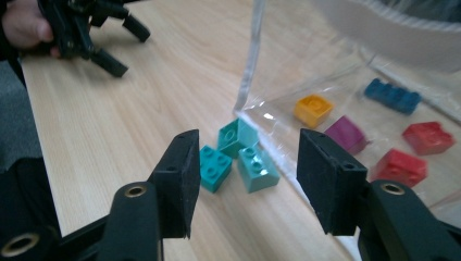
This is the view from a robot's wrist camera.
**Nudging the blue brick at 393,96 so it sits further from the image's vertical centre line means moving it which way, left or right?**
right

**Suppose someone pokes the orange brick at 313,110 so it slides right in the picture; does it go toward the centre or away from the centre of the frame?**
away from the centre

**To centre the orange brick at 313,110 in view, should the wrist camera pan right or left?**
right

